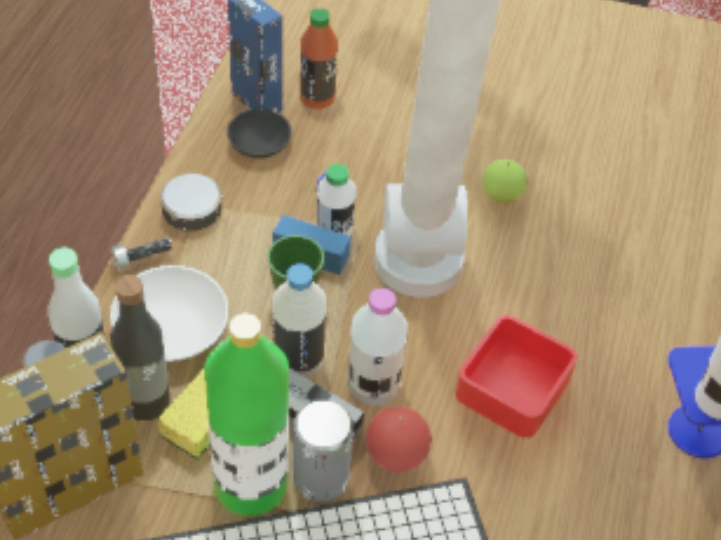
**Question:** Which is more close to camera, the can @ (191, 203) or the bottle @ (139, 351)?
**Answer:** The bottle.

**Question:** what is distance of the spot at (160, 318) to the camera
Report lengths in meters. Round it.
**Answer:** 1.6 meters.

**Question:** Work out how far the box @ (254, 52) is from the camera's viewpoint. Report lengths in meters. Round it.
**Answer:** 1.7 meters.

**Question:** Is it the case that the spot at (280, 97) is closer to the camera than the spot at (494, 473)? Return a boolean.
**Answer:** False

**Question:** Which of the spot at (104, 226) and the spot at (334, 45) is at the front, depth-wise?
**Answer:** The spot at (334, 45).

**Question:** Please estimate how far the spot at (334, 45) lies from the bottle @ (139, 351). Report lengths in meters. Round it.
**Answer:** 0.6 meters.

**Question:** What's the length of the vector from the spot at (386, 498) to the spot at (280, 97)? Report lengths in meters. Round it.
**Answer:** 0.7 meters.

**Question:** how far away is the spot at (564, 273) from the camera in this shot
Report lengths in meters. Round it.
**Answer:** 1.7 meters.

